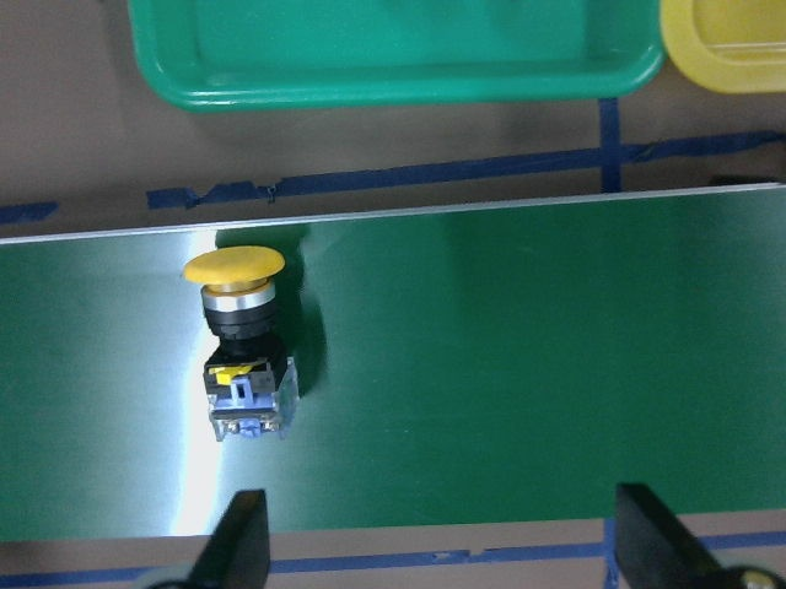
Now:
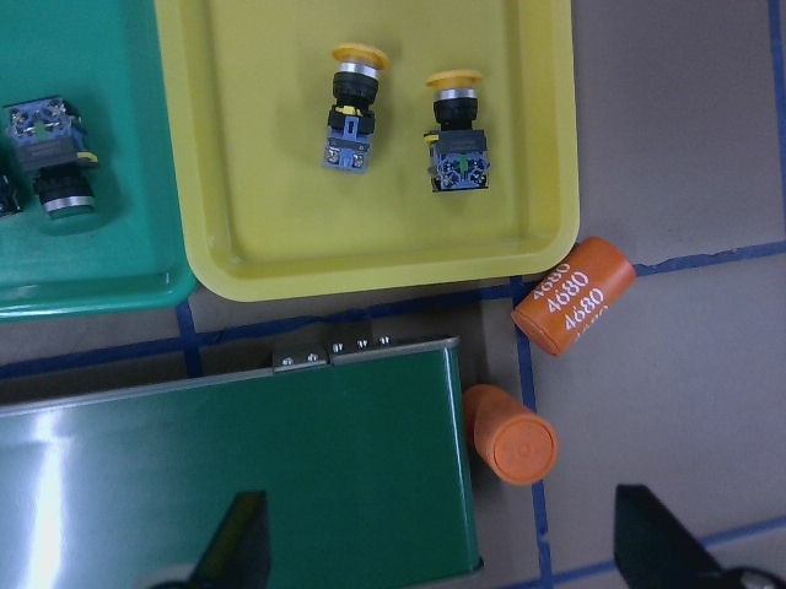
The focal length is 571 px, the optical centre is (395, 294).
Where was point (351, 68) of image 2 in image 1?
out of view
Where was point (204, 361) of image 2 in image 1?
[624, 183]
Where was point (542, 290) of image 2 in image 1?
out of view
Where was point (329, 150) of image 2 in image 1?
out of view
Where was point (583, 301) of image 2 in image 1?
out of view
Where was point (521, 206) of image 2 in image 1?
out of view
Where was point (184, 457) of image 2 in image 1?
[664, 289]
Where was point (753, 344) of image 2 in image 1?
out of view
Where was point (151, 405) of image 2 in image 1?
[635, 213]
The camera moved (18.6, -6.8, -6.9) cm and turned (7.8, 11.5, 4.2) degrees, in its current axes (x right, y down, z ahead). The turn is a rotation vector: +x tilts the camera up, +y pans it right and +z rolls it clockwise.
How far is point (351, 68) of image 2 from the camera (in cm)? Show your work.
In image 1: out of view, so can't triangulate
Depth by eye ≈ 35.7 cm
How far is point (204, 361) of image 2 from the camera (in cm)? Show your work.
In image 1: (624, 183)
Lens distortion: small
Without the rotation = (624, 183) rotated by (-7.8, -11.5, -4.2) degrees = (491, 255)
Shift in x = 491 − 204 = 287 px
Pixels from centre = 491 − 395 = 96 px
Depth = (focal length × move right − pixels from centre × move ahead) ÷ shift = (571 × 18.6 − 96 × (-6.9)) ÷ 287 = (10620.6 − (-662.4)) ÷ 287 = 11283 ÷ 287 = 39.3 cm
